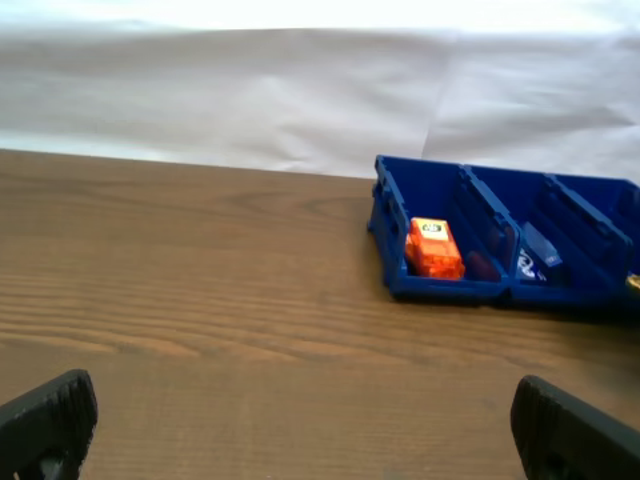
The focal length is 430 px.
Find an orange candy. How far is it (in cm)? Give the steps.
Position in the image: (432, 254)
Edge pixels: (405, 244), (458, 251)
Apparent span = √((458 - 405)² + (251 - 244)²) = 53 px
Physical span ≈ 4.7 cm
Depth = focal length × physical span / apparent span = 430 × 4.7 / 53 = 38.1 cm
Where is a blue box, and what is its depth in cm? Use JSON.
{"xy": [587, 212], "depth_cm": 40.9}
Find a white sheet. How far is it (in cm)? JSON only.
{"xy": [275, 86], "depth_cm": 55.8}
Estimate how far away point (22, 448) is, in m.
0.078
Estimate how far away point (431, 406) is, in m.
0.304
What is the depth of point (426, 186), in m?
0.492
